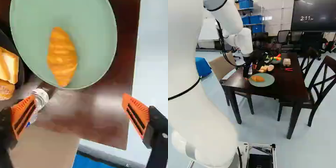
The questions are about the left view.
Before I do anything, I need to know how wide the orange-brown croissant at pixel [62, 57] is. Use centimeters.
Around 6.6 cm, I'd say.
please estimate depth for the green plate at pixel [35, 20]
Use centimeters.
Approximately 24.5 cm.
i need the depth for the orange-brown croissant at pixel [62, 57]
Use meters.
The depth is 0.227 m.
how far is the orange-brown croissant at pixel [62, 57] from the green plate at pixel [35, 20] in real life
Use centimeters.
I get 10.8 cm.
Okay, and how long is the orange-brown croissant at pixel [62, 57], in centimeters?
About 13.8 cm.
